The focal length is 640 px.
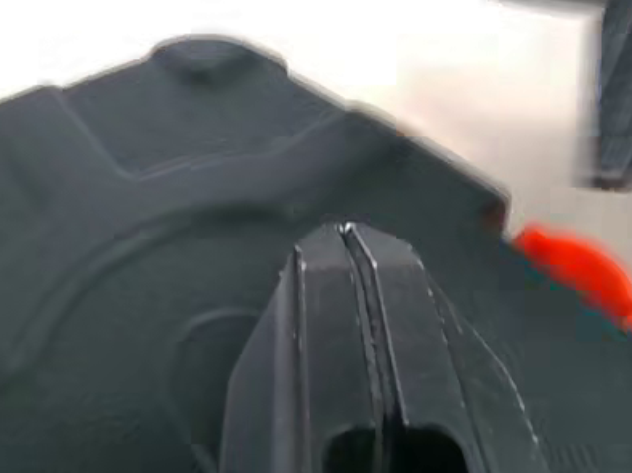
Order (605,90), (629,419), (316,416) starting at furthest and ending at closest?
(605,90) → (629,419) → (316,416)

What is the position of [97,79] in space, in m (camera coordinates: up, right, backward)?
(0.034, -0.047, -0.134)

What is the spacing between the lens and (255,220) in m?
0.11

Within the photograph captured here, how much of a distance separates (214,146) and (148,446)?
0.06 metres

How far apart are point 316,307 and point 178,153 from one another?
64 mm

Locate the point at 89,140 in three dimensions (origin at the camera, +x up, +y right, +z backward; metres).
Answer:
(0.019, -0.044, -0.121)

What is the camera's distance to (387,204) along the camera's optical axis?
0.11m

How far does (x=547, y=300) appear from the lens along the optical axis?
0.10 metres

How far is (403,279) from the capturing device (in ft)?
0.23

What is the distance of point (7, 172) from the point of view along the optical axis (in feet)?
0.40

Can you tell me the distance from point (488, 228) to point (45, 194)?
80 millimetres

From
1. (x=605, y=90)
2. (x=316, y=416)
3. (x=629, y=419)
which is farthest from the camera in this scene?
(x=605, y=90)

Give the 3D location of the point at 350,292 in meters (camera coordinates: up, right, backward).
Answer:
(-0.006, 0.004, -0.069)

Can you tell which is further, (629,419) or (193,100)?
(193,100)

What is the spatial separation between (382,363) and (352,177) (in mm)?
55

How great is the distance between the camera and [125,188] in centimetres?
11.2

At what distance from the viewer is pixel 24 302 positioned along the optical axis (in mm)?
100

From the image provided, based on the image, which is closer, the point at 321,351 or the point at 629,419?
the point at 321,351

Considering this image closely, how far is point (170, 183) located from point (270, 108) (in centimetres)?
2.8

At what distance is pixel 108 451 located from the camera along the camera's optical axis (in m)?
0.09

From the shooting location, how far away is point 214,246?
10.6cm

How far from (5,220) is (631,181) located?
11.9 cm

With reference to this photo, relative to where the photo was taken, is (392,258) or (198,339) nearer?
(392,258)
